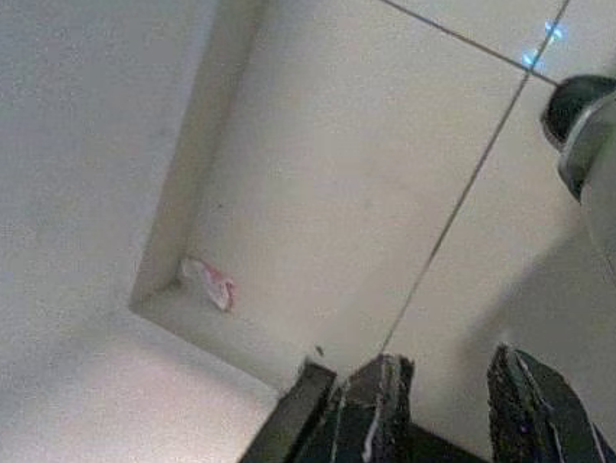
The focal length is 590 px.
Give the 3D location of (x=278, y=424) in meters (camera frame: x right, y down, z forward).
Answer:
(-0.029, 0.192, 0.576)

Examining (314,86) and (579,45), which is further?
(314,86)

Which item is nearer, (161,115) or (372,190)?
(161,115)

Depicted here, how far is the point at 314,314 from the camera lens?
26.98 inches

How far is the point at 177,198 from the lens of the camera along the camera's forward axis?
63.9 centimetres

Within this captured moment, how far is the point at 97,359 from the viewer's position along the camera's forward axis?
22.77 inches

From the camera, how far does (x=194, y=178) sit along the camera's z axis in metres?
0.656

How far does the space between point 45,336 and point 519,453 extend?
529 millimetres

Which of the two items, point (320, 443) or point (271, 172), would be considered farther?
point (271, 172)

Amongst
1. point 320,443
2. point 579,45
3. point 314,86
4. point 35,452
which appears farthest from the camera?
point 314,86

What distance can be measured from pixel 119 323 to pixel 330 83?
0.337 metres

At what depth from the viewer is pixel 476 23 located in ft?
1.851

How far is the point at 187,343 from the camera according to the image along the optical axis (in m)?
0.648

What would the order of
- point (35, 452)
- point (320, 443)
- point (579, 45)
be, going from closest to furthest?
point (320, 443), point (35, 452), point (579, 45)

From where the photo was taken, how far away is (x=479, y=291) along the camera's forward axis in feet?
2.047

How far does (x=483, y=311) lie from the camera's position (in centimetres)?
62.8

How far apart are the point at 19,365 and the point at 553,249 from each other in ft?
1.694

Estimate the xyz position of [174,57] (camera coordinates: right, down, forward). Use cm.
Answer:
(-11.1, -14.6, 51.4)

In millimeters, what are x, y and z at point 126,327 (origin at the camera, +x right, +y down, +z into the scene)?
(-192, 103, 637)

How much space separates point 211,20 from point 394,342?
0.384 metres

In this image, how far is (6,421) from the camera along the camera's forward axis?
47.4 centimetres

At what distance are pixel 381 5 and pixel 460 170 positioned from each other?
181 mm

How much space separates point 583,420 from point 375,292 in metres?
0.578
